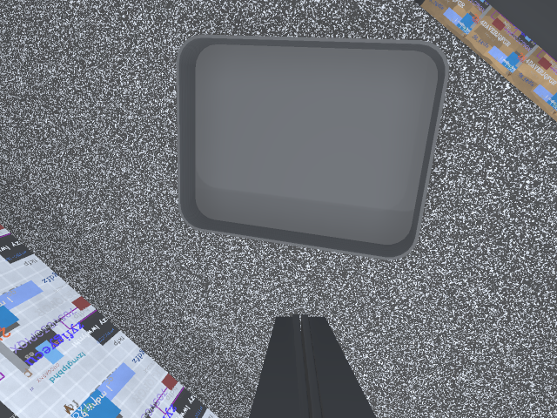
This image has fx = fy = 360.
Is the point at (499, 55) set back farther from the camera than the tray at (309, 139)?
yes
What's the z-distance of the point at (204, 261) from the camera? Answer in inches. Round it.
around 18 in
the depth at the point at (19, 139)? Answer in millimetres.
around 486 mm
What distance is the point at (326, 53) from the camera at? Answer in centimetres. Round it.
around 36 cm
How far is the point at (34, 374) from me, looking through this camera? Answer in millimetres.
around 532 mm
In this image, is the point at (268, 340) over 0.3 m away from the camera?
yes
